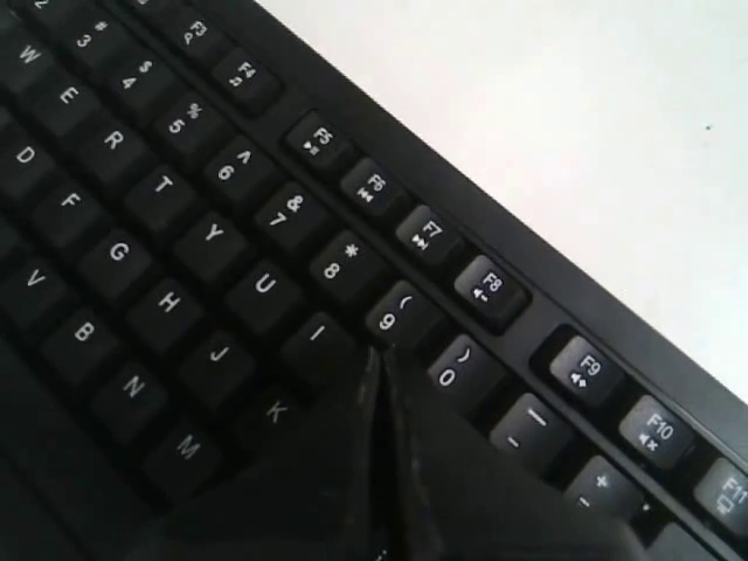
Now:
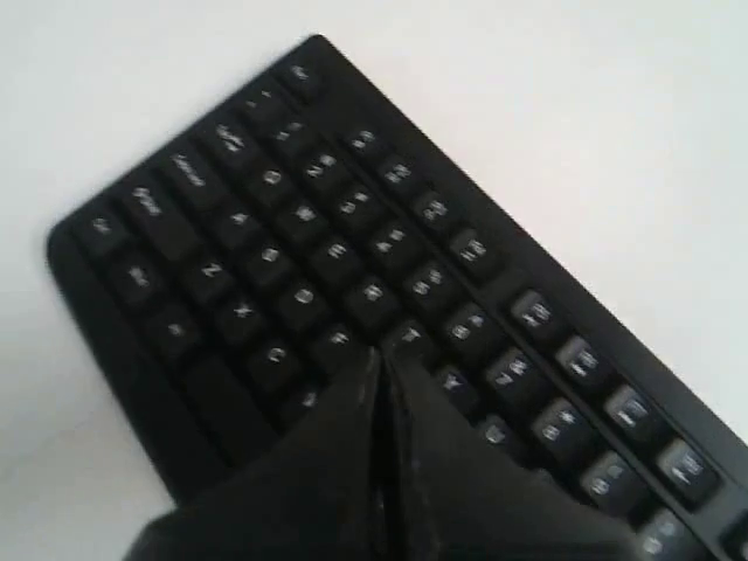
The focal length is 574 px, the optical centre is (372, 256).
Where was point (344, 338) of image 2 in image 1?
[82, 199]
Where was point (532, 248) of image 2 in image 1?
[317, 66]
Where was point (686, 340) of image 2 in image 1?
[513, 161]
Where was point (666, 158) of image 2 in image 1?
out of view
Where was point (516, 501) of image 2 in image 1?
on the gripper
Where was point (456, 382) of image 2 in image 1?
[226, 234]
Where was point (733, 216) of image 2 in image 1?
[563, 16]
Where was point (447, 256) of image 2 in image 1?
[211, 86]
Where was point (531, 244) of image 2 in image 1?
[315, 62]
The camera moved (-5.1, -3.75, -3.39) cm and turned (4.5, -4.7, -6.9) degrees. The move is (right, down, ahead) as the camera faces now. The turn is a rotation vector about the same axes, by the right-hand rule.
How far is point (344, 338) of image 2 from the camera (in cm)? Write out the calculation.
Match in image 1: (82, 199)
Lens distortion: small
Corrected for the turn = (82, 199) rotated by (-4.5, 4.7, 6.9) degrees = (146, 215)
Disparity in x = 146 - 344 = -198 px
Pixels from centre = 146 - 372 = -226 px
Depth = (focal length * move right - pixels from centre * move ahead) / disparity = (574 * (-5.1) - (-226) * (-3.39)) / (-198) = (-2927.4 - 766.14) / (-198) = -3693.54 / (-198) = 18.7 cm
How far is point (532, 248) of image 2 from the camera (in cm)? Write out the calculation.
Match in image 1: (317, 66)
Lens distortion: small
Corrected for the turn = (317, 66) rotated by (-4.5, 4.7, 6.9) degrees = (385, 113)
Disparity in x = 385 - 532 = -147 px
Pixels from centre = 385 - 372 = 13 px
Depth = (focal length * move right - pixels from centre * move ahead) / disparity = (574 * (-5.1) - 13 * (-3.39)) / (-147) = (-2927.4 - (-44.07)) / (-147) = -2883.33 / (-147) = 19.6 cm
